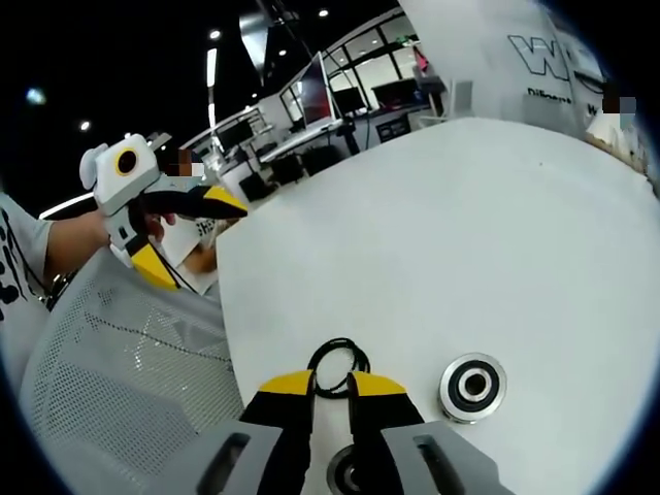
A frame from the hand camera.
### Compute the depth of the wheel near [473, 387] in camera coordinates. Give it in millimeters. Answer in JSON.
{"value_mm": 86}

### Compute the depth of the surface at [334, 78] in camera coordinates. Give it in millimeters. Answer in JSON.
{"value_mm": 3097}

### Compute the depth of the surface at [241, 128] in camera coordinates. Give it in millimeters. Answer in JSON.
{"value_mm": 2473}

